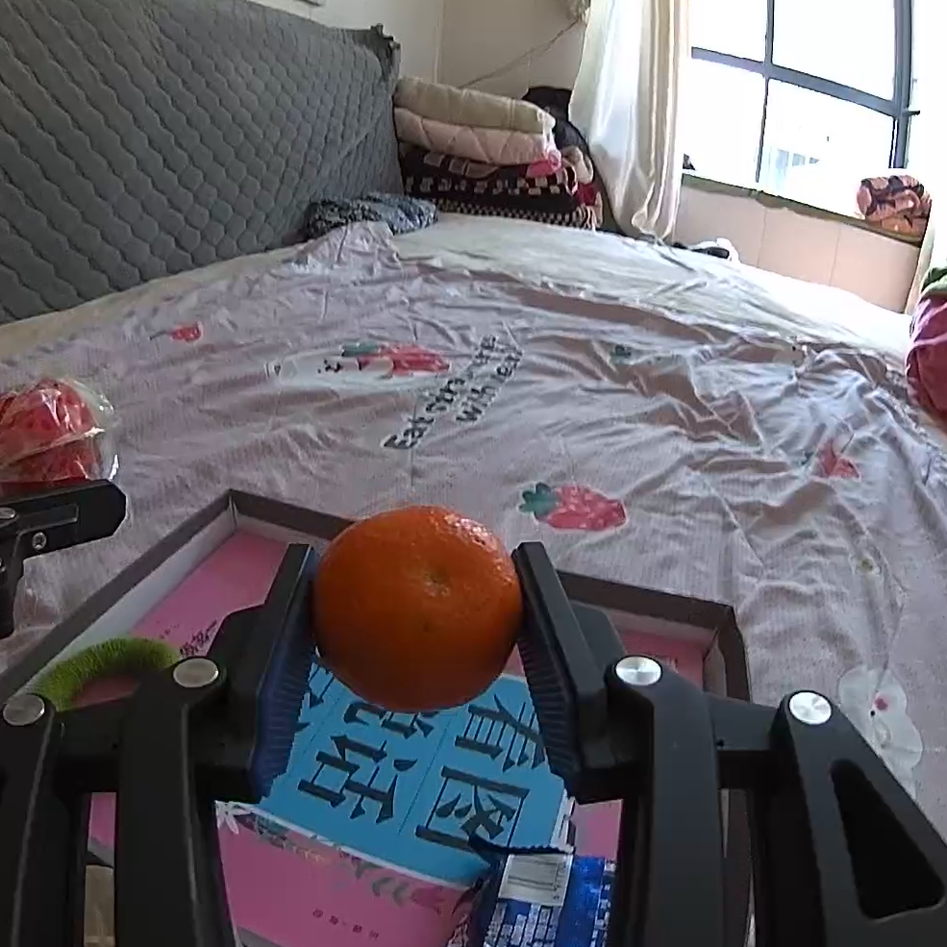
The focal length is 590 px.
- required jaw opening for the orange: 0.04m
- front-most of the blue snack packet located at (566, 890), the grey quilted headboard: The blue snack packet
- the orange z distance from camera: 0.10m
